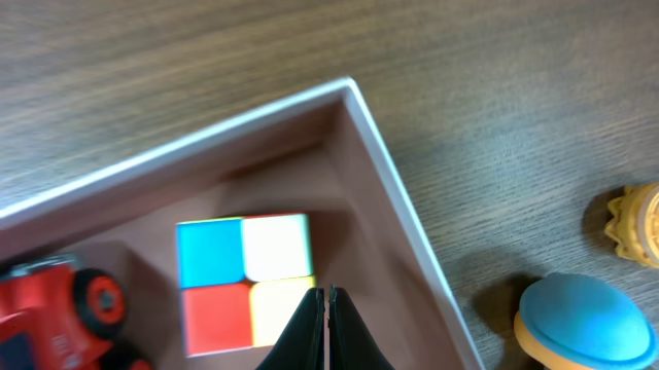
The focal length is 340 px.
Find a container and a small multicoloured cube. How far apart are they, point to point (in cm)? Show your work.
Container: at (293, 157), depth ≈ 18.6 cm
Small multicoloured cube: at (245, 267), depth ≈ 13.0 cm
Difference in the image plane ≈ 4.9 cm
Depth difference = 18.6 − 13.0 = 5.6 cm
Total distance = √(difference in the image plane² + depth difference²) = √(4.9² + 5.6²) = 7.4 cm
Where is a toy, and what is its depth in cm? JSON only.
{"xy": [63, 301], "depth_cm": 13.3}
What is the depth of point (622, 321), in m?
0.149
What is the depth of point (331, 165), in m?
0.188
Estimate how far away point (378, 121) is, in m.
0.194
